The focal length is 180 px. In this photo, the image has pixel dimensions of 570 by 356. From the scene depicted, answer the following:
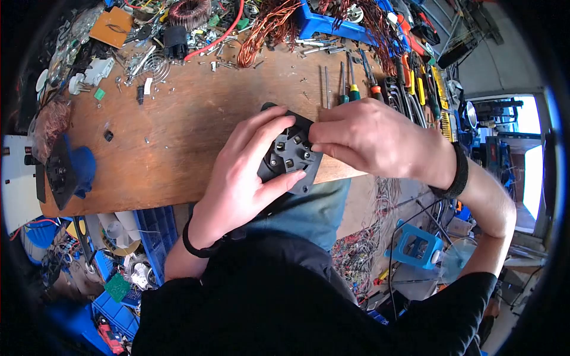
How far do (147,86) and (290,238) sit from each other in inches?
18.82

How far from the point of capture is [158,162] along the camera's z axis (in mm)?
266

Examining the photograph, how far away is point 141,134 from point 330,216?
0.55 metres

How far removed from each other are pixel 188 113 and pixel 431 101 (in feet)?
2.41

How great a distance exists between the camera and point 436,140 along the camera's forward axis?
5.75 inches

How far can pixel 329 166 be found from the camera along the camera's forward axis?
361 millimetres

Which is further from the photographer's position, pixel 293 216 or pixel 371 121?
pixel 293 216

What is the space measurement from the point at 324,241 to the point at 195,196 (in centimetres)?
41.2

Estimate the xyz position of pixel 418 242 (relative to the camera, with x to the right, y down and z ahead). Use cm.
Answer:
(142.5, 68.5, 136.9)

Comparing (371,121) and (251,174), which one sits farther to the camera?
(251,174)

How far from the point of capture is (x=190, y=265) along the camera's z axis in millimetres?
279

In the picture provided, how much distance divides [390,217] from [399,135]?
146.0cm

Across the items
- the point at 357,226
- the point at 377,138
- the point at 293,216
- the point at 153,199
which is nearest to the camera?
the point at 377,138

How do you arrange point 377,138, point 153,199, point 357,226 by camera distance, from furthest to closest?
1. point 357,226
2. point 153,199
3. point 377,138

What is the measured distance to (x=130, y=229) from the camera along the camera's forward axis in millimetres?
529

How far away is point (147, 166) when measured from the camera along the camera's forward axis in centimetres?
25.9

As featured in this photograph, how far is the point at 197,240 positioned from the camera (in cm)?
22.7

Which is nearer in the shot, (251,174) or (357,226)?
(251,174)

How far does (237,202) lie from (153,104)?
0.797ft

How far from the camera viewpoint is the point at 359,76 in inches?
14.43

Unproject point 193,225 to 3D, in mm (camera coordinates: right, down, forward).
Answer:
(-126, 71, 237)

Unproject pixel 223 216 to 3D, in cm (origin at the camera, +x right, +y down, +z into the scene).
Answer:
(-6.9, 4.8, 21.0)

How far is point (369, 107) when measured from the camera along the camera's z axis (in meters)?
0.17
